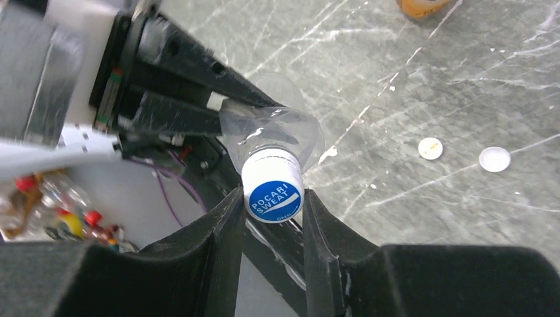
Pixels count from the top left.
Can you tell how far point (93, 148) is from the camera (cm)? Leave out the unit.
39
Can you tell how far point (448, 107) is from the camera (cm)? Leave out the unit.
37
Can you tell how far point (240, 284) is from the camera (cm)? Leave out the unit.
7
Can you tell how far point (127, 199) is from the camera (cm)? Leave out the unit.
65
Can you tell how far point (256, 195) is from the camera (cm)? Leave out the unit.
13
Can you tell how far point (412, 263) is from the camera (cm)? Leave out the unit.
3
